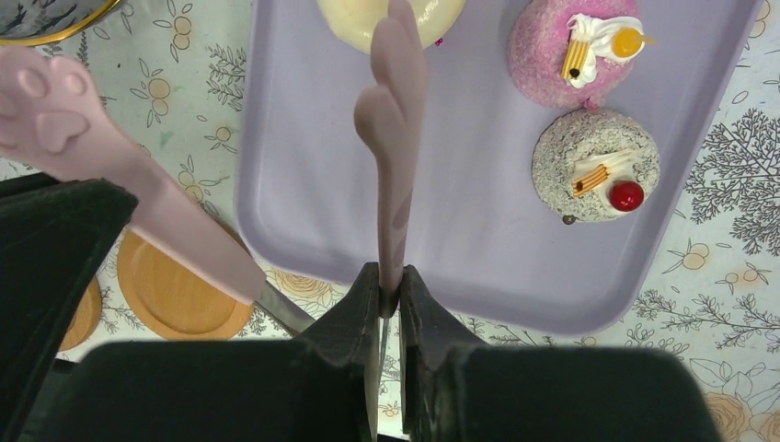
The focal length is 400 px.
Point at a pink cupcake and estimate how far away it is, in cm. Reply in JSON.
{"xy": [556, 22], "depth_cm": 16.2}
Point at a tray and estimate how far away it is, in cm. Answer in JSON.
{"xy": [518, 269], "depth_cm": 22.0}
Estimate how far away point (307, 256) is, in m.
0.23
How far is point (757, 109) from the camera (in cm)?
18.9
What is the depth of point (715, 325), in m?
0.22
